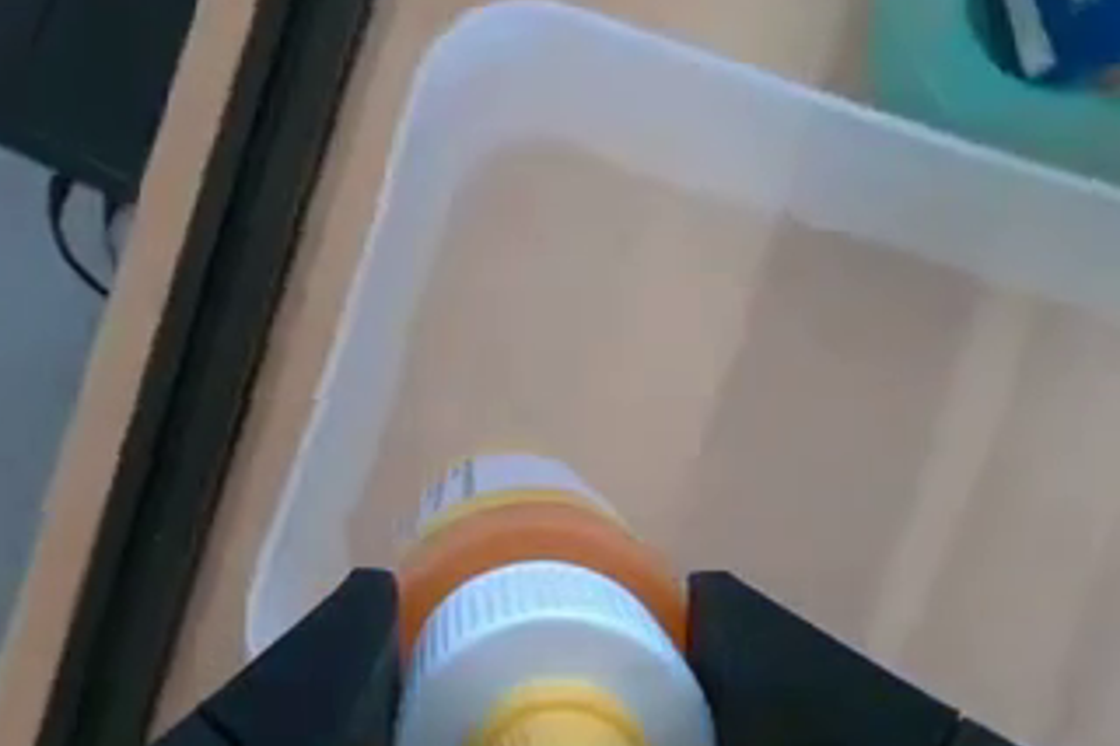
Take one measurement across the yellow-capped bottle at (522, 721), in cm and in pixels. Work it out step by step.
True size ≈ 2.5 cm
Edges: (400, 721), (712, 721)
Size in the image = 712 - 400 = 312 px
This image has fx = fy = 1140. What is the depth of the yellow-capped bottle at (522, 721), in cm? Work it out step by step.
Depth = focal length × true size / size in the image = 1140 × 2.5 / 312 = 9.1 cm
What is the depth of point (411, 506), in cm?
25.3
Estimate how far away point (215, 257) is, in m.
0.239
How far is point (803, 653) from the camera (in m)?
0.086
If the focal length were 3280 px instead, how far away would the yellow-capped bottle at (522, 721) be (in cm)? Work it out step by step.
Depth = focal length × true size / size in the image = 3280 × 2.5 / 312 = 26.3 cm
